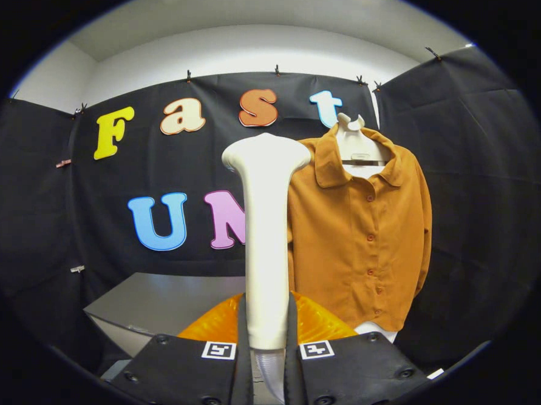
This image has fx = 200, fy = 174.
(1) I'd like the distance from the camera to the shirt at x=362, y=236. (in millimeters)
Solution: It's 398 mm away.
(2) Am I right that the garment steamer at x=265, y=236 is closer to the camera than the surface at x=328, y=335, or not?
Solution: Nope.
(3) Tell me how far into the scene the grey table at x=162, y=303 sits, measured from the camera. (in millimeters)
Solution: About 377 mm from the camera.
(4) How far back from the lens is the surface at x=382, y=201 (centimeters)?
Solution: Roughly 39.9 cm from the viewpoint.
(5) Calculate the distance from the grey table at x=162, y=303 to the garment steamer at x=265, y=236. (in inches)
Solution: That's roughly 17.6 in.
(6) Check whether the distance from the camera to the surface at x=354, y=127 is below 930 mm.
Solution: Yep.
